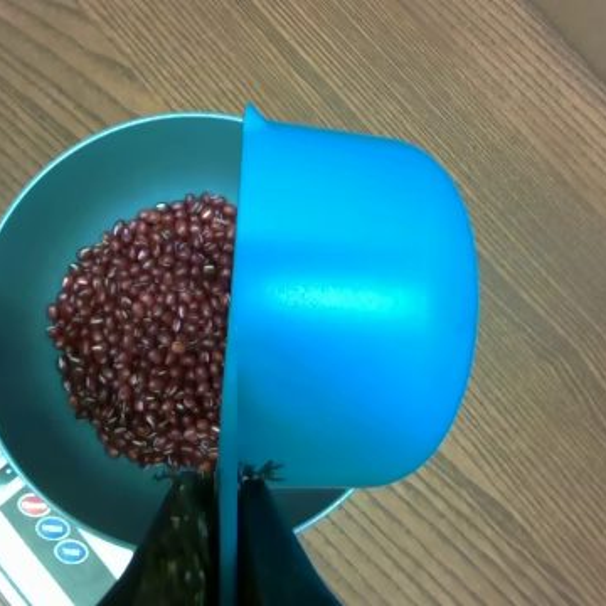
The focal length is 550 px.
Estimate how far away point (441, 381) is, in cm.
10.5
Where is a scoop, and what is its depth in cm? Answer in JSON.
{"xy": [356, 303], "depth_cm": 10.1}
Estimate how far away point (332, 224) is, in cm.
10.4
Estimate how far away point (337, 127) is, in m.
0.336
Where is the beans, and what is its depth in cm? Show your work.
Location: (140, 337)
Edge pixels: (126, 457), (146, 209)
Size in the image = sqrt((146 - 126)**2 + (457 - 209)**2) = 249 px
True size ~ 11.3 cm
Depth = focal length * true size / size in the image = 550 * 11.3 / 249 = 25.0 cm
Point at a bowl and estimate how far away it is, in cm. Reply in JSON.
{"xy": [9, 253], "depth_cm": 20.7}
